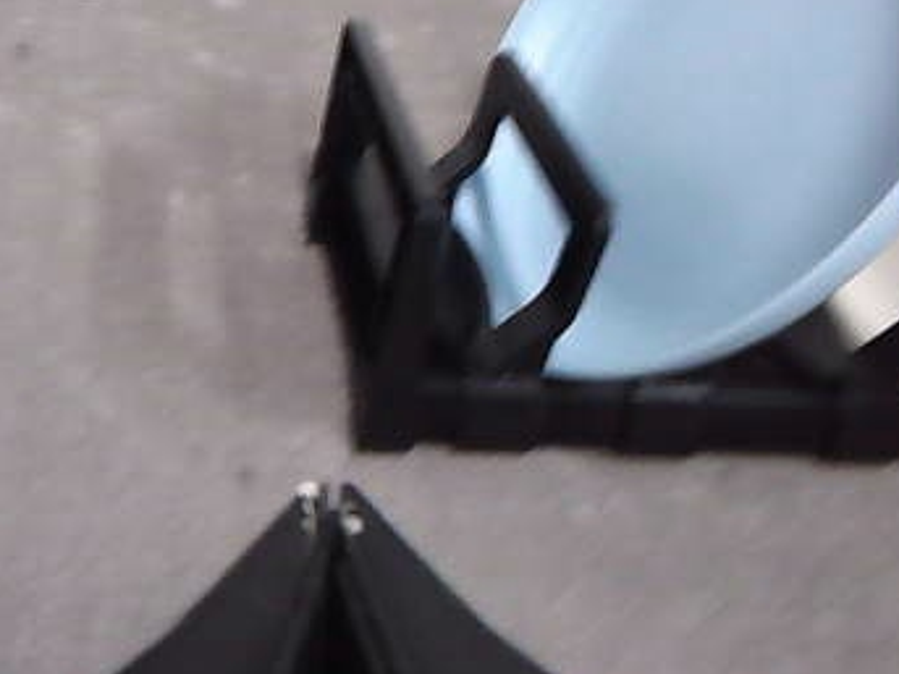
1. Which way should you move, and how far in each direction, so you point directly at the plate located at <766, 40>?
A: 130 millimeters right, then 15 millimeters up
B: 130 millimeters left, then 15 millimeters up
A
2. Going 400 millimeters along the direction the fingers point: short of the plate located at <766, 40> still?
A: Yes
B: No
B
